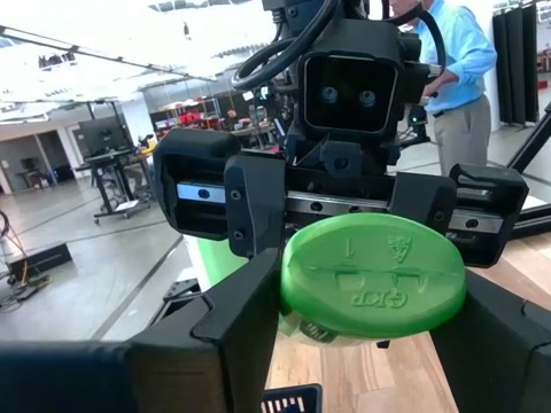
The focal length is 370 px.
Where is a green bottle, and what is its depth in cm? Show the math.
Pixel: (374, 269)
Opposite edges: (281, 279), (465, 279)
Span in the image = 465 − 281 = 184 px
Physical span ≈ 4.0 cm
Distance from the camera = focal length × physical span / span in the image = 370 × 4.0 / 184 = 8.0 cm
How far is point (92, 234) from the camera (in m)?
5.22
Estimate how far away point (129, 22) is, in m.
4.46
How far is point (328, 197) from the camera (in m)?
0.19
